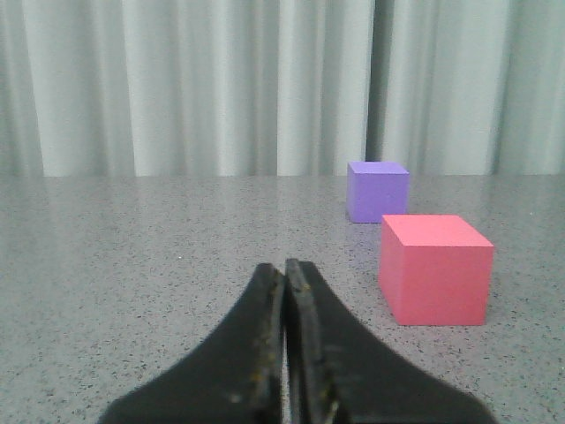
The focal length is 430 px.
Q: Looking at the pinkish-red cube @ [434, 268], how wide is it? Use a full sentence.
A: To grasp the pinkish-red cube @ [434, 268], the gripper must open about 8 cm.
Q: Estimate the distance from the camera to the pinkish-red cube @ [434, 268]. Use a full sentence.
A: The distance from the camera to the pinkish-red cube @ [434, 268] comes out to 29 cm.
Q: Guess how far the purple cube @ [377, 191] is from the lens. Use a full sentence.
A: The camera is separated from the purple cube @ [377, 191] by 48 cm.
Q: How far is the purple cube @ [377, 191] located from the pinkish-red cube @ [434, 268]? Reply in plain English.
A: Straight-line distance, the purple cube @ [377, 191] to the pinkish-red cube @ [434, 268]: 20 cm.
